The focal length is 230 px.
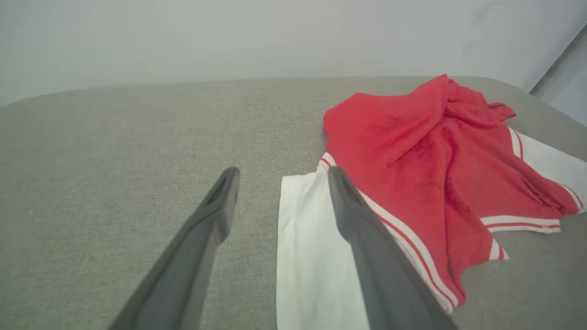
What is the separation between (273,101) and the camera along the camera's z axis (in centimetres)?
34.4

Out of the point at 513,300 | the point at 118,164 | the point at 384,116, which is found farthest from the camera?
the point at 384,116

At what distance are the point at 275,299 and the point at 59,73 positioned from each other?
679 mm

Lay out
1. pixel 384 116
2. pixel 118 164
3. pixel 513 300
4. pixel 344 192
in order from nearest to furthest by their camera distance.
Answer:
pixel 344 192
pixel 513 300
pixel 118 164
pixel 384 116

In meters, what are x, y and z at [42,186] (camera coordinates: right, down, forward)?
(-0.242, 0.027, 0.204)

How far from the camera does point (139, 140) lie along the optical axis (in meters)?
0.255

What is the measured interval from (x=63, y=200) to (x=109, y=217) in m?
0.055

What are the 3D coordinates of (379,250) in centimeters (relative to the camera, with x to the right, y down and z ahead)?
(2.6, 2.7, 6.5)

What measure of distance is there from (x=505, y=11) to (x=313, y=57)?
610 mm

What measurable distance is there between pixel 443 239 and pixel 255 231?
15.7 centimetres

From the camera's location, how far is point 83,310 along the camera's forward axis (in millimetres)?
142

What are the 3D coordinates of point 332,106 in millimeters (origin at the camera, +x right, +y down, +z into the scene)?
(62, -80, 341)

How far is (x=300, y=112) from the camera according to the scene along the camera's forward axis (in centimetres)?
31.9

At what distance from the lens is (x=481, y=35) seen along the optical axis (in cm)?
66.2

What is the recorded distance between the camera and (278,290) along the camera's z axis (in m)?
0.162

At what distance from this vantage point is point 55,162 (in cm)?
22.6

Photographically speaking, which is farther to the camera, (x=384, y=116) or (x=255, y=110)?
(x=255, y=110)

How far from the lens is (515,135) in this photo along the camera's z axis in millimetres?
289

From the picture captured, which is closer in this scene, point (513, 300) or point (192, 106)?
point (513, 300)

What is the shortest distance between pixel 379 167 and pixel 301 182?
0.275 feet

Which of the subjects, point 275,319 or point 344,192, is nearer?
point 344,192

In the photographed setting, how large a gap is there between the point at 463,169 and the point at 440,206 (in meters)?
0.075

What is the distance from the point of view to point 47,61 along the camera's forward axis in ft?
1.507
